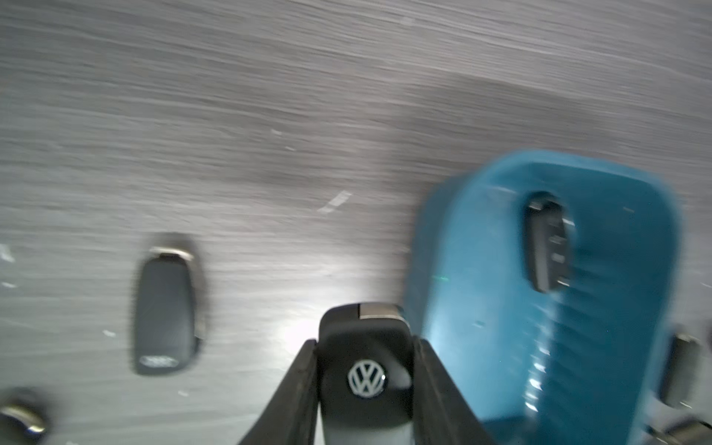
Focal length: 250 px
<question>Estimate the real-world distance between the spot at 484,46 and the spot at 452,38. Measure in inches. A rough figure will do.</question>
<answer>1</answer>
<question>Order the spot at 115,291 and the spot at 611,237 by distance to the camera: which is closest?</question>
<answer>spot at 115,291</answer>
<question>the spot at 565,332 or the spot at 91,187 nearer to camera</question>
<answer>spot at 91,187</answer>
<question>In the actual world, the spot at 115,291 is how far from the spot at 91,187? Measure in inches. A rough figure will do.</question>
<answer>2</answer>
